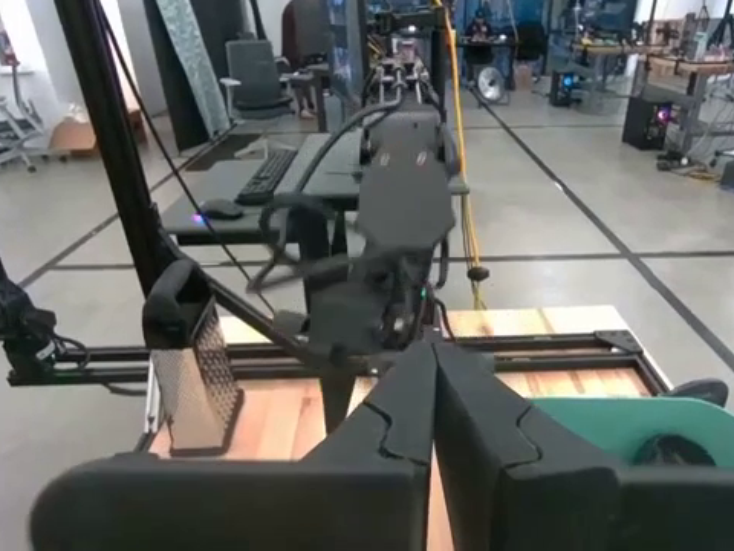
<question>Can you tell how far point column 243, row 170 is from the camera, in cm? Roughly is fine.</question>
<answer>156</answer>
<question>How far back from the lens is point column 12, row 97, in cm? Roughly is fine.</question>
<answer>522</answer>
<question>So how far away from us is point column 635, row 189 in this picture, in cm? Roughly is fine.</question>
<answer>403</answer>
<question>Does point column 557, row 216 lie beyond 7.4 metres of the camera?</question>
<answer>no</answer>
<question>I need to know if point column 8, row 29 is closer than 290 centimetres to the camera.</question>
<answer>no</answer>
